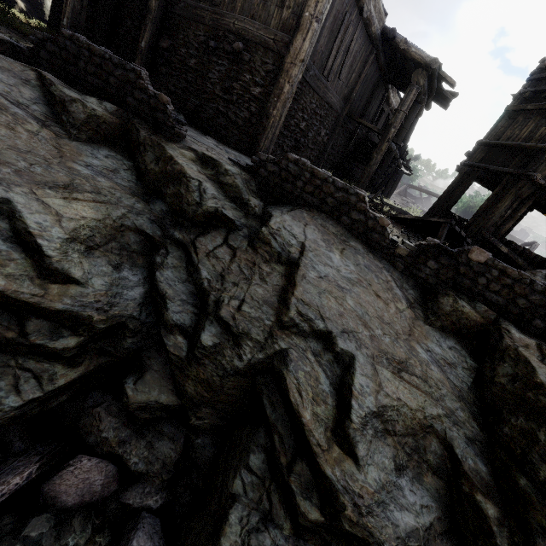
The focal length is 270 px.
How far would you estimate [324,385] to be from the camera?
384cm

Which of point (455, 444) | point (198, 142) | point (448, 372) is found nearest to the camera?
point (455, 444)

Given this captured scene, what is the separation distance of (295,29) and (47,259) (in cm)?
742

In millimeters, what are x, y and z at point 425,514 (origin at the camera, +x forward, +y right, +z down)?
(3551, 1981, 3146)

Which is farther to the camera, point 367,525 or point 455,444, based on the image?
point 455,444

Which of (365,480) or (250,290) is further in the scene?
(250,290)

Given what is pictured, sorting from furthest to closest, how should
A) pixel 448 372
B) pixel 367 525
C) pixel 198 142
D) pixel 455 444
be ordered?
pixel 198 142
pixel 448 372
pixel 455 444
pixel 367 525

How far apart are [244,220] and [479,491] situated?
5.37 metres

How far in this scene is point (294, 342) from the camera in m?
4.07

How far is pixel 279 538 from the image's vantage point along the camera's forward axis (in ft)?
11.5

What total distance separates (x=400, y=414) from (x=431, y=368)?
958 millimetres

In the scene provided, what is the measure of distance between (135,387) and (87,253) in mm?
2268

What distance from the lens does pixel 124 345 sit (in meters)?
4.50

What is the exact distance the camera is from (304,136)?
956 centimetres

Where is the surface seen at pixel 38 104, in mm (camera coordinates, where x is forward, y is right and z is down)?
(4426, -3796, -2732)

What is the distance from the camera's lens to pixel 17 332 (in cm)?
358

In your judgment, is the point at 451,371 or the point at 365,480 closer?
the point at 365,480

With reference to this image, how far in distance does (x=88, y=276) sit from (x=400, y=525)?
5.28 m

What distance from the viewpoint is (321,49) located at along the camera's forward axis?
7.67 metres

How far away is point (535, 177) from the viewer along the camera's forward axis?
8.20 meters

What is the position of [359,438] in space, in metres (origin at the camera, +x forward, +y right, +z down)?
(3.42, 1.09, 2.07)

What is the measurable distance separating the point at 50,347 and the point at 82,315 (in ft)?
1.88

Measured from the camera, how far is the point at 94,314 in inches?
155
